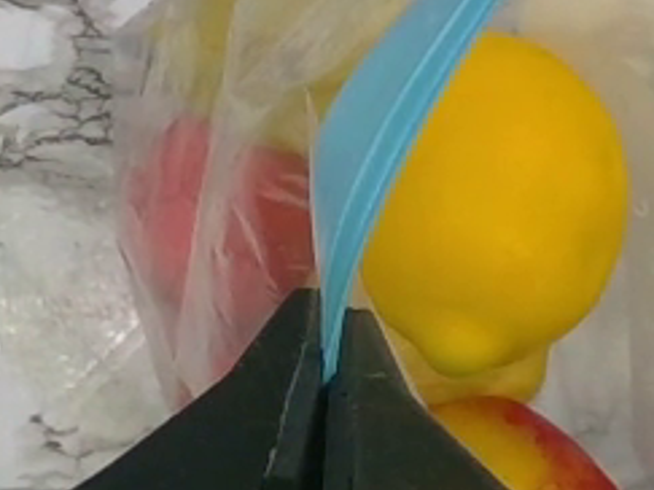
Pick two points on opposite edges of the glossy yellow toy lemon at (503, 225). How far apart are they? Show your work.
Actual size ≈ 7.6 cm
Endpoints: (433, 367), (577, 78)
Apparent size = √((577 − 433)² + (367 − 78)²) = 323 px
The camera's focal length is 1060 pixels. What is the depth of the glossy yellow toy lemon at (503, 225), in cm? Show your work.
Distance from the camera = focal length × actual size ÷ apparent size = 1060 × 7.6 ÷ 323 = 24.9 cm
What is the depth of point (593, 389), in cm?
37.1
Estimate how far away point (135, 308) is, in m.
0.355
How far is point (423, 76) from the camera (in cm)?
12.9
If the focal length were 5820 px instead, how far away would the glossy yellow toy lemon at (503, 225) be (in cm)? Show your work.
Distance from the camera = focal length × actual size ÷ apparent size = 5820 × 7.6 ÷ 323 = 136.9 cm
